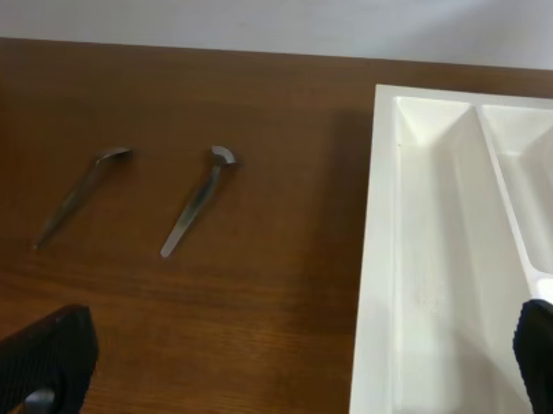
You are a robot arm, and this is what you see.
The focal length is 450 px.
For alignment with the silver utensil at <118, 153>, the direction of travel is left.
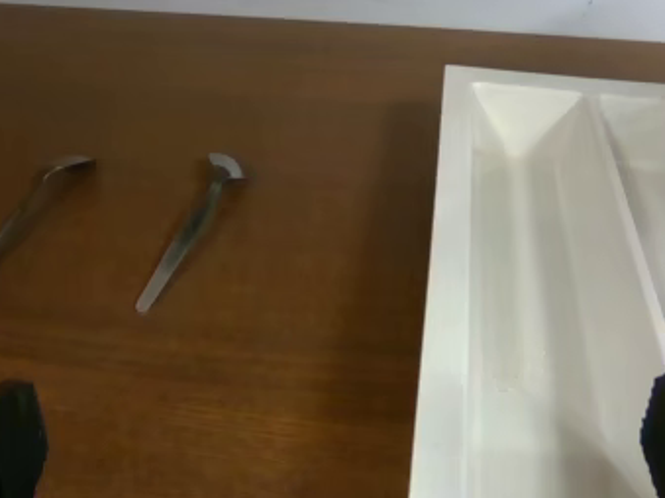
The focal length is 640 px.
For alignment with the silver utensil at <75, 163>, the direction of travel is left.
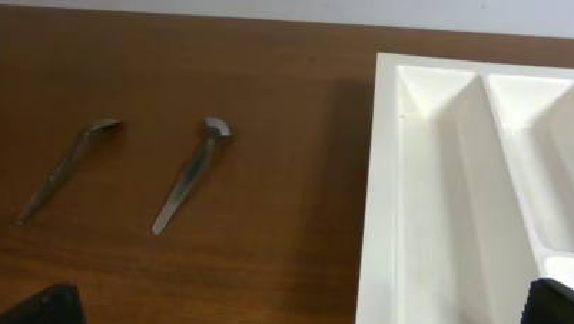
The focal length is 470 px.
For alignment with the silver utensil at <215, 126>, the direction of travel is left.
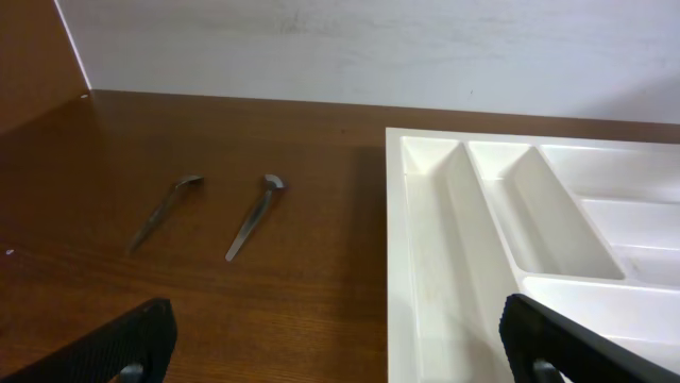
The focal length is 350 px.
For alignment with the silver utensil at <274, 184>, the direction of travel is left.
